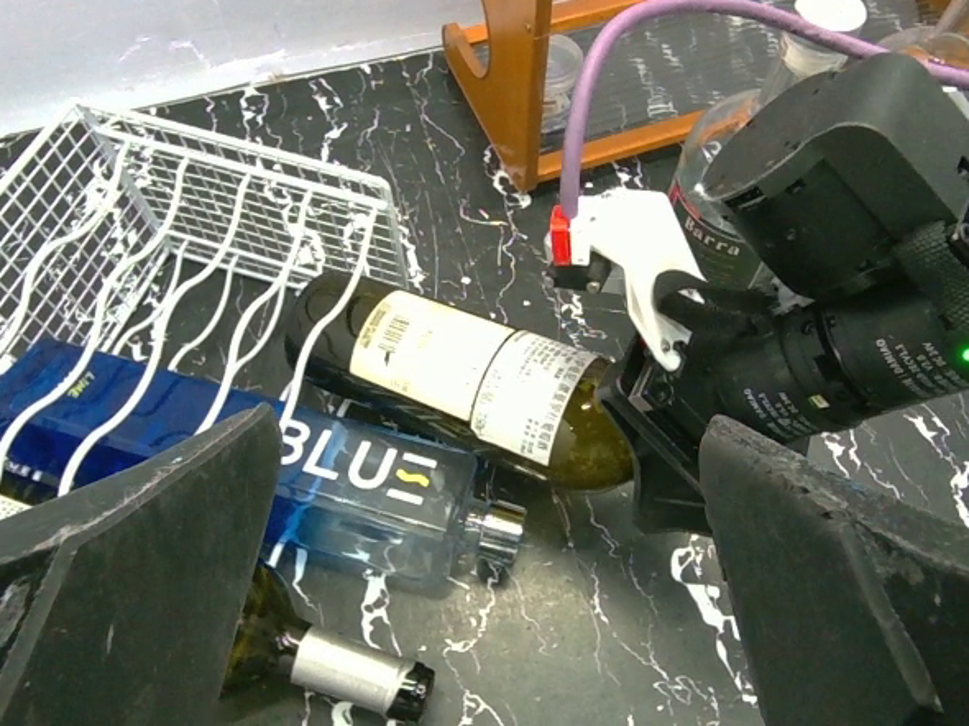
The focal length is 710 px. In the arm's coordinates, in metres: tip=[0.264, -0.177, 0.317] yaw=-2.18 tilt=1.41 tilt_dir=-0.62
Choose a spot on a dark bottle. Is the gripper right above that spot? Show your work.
Dark bottle: pixel (289, 651)
Going straight down, the gripper lands at: (475, 634)
Error right in the picture ~ -0.093 m
Error up in the picture ~ -0.016 m
Picture right, in the arm's axes = (cos(yaw), sin(yaw)) = (cos(-2.18), sin(-2.18)) = (-0.572, -0.820)
Picture up, in the arm's axes = (-sin(yaw), cos(yaw)) = (0.820, -0.572)
Move = error right * picture right + error up * picture up = -0.093 * (-0.572, -0.820) + (-0.016) * (0.820, -0.572) = (0.040, 0.085) m
Target = tip + move = (0.264, -0.177) + (0.040, 0.085) = (0.304, -0.092) m
Distance to move = sqrt(0.040**2 + 0.085**2) = 0.094 m
Lined up (within 0.02 m)? 0.094 >= 0.02, so no
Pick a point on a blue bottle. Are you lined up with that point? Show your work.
Blue bottle: pixel (376, 505)
Going straight down, the gripper lands at: (475, 634)
Error right in the picture ~ -0.052 m
Error up in the picture ~ 0.052 m
Picture right, in the arm's axes = (cos(yaw), sin(yaw)) = (cos(-2.18), sin(-2.18)) = (-0.572, -0.820)
Picture up, in the arm's axes = (-sin(yaw), cos(yaw)) = (0.820, -0.572)
Move = error right * picture right + error up * picture up = -0.052 * (-0.572, -0.820) + 0.052 * (0.820, -0.572) = (0.072, 0.013) m
Target = tip + move = (0.264, -0.177) + (0.072, 0.013) = (0.336, -0.164) m
Distance to move = sqrt(0.072**2 + 0.013**2) = 0.073 m
Lined up (within 0.02 m)? 0.073 >= 0.02, so no
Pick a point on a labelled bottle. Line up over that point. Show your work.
Labelled bottle: pixel (482, 385)
Going straight down, the gripper lands at: (475, 634)
Error right in the picture ~ 0.002 m
Error up in the picture ~ 0.107 m
Picture right, in the arm's axes = (cos(yaw), sin(yaw)) = (cos(-2.18), sin(-2.18)) = (-0.572, -0.820)
Picture up, in the arm's axes = (-sin(yaw), cos(yaw)) = (0.820, -0.572)
Move = error right * picture right + error up * picture up = 0.002 * (-0.572, -0.820) + 0.107 * (0.820, -0.572) = (0.087, -0.063) m
Target = tip + move = (0.264, -0.177) + (0.087, -0.063) = (0.351, -0.240) m
Distance to move = sqrt(0.087**2 + (-0.063)**2) = 0.107 m
Lined up already (within 0.02 m)? 0.107 >= 0.02, so no
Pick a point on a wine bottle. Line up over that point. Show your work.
Wine bottle: pixel (951, 43)
Going straight down, the gripper lands at: (475, 634)
Error right in the picture ~ 0.277 m
Error up in the picture ~ 0.300 m
Picture right, in the arm's axes = (cos(yaw), sin(yaw)) = (cos(-2.18), sin(-2.18)) = (-0.572, -0.820)
Picture up, in the arm's axes = (-sin(yaw), cos(yaw)) = (0.820, -0.572)
Move = error right * picture right + error up * picture up = 0.277 * (-0.572, -0.820) + 0.300 * (0.820, -0.572) = (0.088, -0.399) m
Target = tip + move = (0.264, -0.177) + (0.088, -0.399) = (0.352, -0.576) m
Distance to move = sqrt(0.088**2 + (-0.399)**2) = 0.409 m
Lined up already (within 0.02 m)? 0.409 >= 0.02, so no
